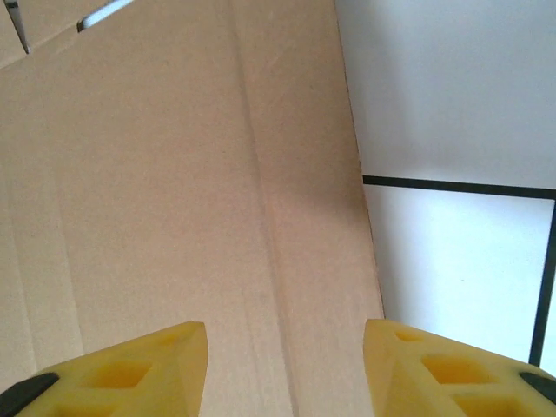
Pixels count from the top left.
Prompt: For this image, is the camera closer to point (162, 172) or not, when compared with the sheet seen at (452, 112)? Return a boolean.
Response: false

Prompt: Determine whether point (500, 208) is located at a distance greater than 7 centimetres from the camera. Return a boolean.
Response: true

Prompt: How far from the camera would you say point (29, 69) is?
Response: roughly 23.2 centimetres

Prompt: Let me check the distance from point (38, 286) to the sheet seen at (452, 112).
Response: roughly 28.2 centimetres

